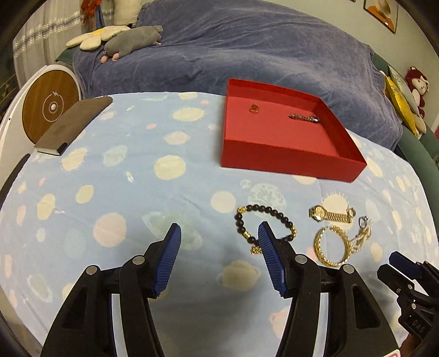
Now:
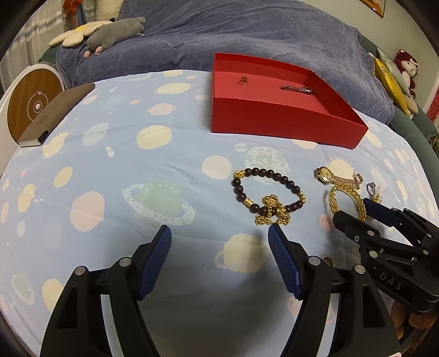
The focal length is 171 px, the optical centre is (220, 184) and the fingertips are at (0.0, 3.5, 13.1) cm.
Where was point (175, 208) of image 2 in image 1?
[186, 236]
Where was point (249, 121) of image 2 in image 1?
[255, 160]
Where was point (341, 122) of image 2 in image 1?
[340, 161]
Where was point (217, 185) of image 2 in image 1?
[222, 218]
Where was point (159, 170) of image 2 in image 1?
[173, 200]
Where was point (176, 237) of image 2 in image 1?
[186, 259]
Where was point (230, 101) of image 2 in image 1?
[238, 143]
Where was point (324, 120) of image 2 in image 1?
[324, 160]
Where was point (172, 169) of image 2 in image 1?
[184, 200]
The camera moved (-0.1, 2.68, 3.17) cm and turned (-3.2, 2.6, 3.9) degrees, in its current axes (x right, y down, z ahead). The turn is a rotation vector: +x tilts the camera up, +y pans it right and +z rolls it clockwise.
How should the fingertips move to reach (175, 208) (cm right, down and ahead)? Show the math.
Same point in image 1: (186, 236)
Lens distortion: small
Without the rotation = (186, 236) rotated by (3.2, -2.6, -3.9) degrees = (182, 229)
Shift in y = 229 - 208 = 21 px
Pixels from centre = 229 - 184 = 45 px
Depth = (focal length · move down - pixels from centre · move ahead) / shift = (171 · 2.68 - 45 · 3.17) / 21 = (458.28 - 142.65) / 21 = 315.63 / 21 = 15.0 cm
Right of the camera ≈ -4.1 cm
Down from the camera ≈ 2.2 cm
From the fingertips = (right, down, depth) - fingertips = (-4.1, 2.2, 15.0) - (0.0, 3.5, 13.1) = (-4.1, -1.3, 1.9) cm
Between the fingers? no
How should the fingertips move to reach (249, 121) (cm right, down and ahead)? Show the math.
Same point in image 1: (255, 160)
Lens distortion: too large to triangulate
Estimated depth ≈ 18.9 cm
Right of the camera ≈ 3.4 cm
Down from the camera ≈ -7.4 cm
From the fingertips = (right, down, depth) - fingertips = (3.4, -7.4, 18.9) - (0.0, 3.5, 13.1) = (3.4, -10.9, 5.8) cm
Between the fingers? no
